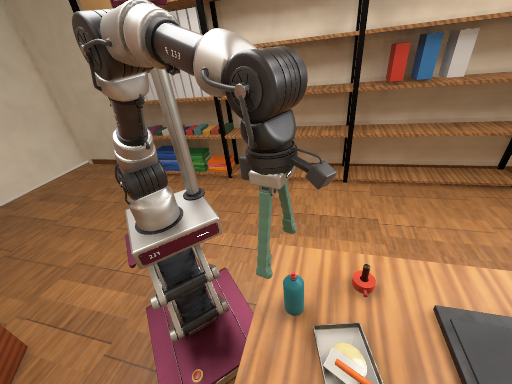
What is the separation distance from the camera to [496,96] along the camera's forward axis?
2.208 m

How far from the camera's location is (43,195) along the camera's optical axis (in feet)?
10.629

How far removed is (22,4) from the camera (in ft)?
9.570

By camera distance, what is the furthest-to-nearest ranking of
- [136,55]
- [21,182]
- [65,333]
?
[21,182] → [65,333] → [136,55]

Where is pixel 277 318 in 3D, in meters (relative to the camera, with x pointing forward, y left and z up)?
(0.692, -0.065, -0.380)

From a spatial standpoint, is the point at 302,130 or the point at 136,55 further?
the point at 302,130

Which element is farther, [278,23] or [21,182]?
[21,182]

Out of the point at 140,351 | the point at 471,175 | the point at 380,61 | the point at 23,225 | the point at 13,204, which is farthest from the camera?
the point at 13,204

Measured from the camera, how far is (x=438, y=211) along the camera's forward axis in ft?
6.959

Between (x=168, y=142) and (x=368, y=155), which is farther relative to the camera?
(x=168, y=142)

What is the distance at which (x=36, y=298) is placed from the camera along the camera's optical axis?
5.742 feet

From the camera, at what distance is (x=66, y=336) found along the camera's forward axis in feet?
4.837

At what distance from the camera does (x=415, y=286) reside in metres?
0.734

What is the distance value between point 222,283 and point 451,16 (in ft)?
9.492

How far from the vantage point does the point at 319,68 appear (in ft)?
8.067

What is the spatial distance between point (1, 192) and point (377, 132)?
4871 millimetres

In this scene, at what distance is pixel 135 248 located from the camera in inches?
28.19

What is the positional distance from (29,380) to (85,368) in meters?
0.300

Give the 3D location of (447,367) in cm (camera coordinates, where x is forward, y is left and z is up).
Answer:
(55.1, -45.9, -42.0)

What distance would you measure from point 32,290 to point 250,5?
3202mm

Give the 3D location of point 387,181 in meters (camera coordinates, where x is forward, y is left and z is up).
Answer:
(2.574, -1.470, 0.117)

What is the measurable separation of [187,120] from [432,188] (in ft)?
10.062

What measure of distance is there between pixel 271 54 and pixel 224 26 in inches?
110.42
